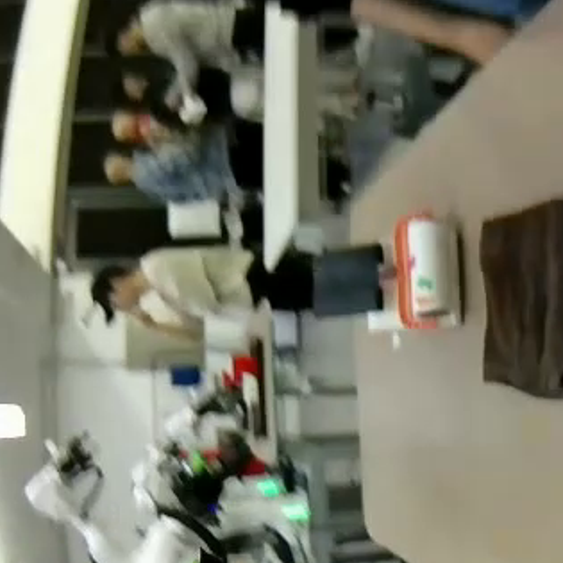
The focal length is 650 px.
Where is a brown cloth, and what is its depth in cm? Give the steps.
Position in the image: (528, 251)
Edges: (528, 208), (533, 394)
Size in the image = √((533 − 528)² + (394 − 208)²) = 186 px
True size ≈ 16.9 cm
Distance = focal length × true size ÷ size in the image = 650 × 16.9 ÷ 186 = 59.1 cm
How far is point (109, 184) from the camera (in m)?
5.315
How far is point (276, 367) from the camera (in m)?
2.507
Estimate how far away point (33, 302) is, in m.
5.030
